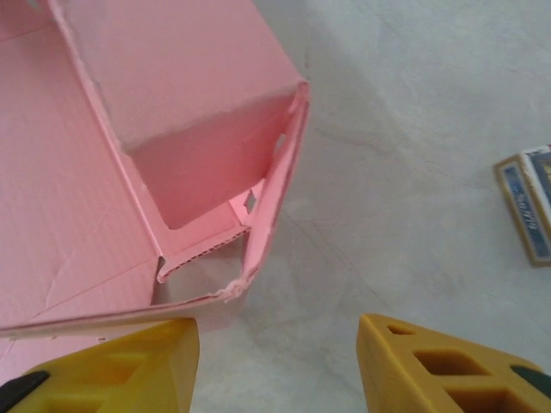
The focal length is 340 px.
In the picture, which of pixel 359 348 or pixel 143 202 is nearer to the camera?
pixel 359 348

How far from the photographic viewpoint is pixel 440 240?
0.569 feet

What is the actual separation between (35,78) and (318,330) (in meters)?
0.189

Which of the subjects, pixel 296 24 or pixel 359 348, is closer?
pixel 359 348

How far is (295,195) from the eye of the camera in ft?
0.564

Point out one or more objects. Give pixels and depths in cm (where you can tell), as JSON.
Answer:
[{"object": "card packet", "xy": [527, 202], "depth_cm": 17.0}, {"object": "paper box", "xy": [129, 155]}]

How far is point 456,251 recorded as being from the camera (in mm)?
173

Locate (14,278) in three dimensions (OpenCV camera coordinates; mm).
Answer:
(-114, 31, 148)

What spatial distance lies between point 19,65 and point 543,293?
29.3 cm

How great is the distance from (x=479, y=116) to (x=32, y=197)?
0.787ft

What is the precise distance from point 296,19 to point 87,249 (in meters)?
0.170

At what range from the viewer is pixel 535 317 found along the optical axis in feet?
0.552

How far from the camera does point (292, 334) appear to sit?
0.155m

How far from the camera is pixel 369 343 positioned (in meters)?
0.082

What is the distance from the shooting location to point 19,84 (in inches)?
6.68

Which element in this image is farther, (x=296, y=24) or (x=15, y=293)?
(x=296, y=24)

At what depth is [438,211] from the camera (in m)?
0.177

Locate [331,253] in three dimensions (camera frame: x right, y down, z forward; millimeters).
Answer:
(30, 22, 166)
